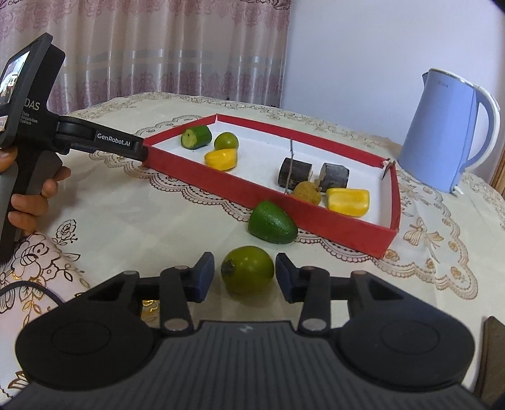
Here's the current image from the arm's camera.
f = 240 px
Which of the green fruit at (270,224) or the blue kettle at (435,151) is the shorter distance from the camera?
The green fruit, I think.
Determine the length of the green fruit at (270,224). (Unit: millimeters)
I'd guess 42 mm.
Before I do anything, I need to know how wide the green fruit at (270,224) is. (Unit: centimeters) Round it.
Maybe 3 cm.
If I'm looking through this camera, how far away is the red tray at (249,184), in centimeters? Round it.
The red tray at (249,184) sits about 22 cm away.
